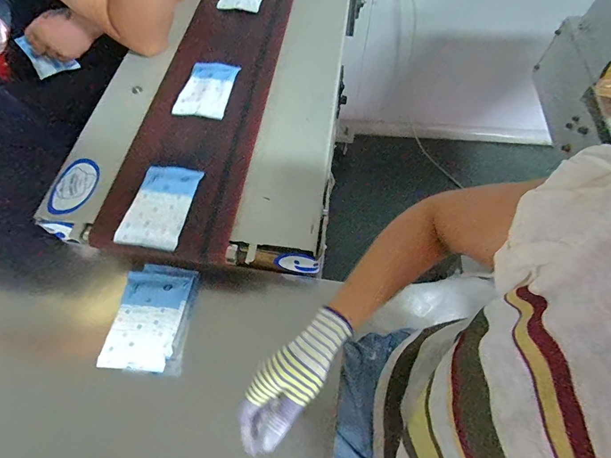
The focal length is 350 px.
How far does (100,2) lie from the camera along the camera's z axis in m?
0.572

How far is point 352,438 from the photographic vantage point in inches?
20.51

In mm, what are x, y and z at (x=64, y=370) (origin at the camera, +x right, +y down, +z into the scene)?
(-603, 355, 873)

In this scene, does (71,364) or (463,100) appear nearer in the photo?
(71,364)

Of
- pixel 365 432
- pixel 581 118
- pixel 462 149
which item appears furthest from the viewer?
pixel 462 149

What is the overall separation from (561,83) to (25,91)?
118.4cm

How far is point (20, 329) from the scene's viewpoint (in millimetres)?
838

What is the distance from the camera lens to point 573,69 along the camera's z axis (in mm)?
749

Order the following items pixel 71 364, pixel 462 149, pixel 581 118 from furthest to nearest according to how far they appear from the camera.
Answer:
pixel 462 149 > pixel 71 364 > pixel 581 118

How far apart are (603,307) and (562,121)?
76.8 centimetres

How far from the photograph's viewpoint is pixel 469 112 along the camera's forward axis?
1.588m

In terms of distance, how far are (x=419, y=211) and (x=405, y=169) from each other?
1.153 metres

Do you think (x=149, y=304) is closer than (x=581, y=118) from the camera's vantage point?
Yes

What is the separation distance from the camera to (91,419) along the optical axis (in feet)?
2.819

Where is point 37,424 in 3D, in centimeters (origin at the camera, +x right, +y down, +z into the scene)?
(-61.3, 44.7, 79.8)

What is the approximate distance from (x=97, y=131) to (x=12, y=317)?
0.549 metres

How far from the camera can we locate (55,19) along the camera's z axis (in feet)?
2.133

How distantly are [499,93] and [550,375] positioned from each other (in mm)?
1517

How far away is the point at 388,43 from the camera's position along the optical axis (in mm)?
1300

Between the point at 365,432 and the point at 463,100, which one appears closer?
the point at 365,432

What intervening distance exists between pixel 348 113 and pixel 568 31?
988mm

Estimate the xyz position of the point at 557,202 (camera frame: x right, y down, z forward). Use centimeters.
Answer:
(15.9, -1.7, 22.1)

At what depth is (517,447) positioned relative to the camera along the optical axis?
0.834 feet
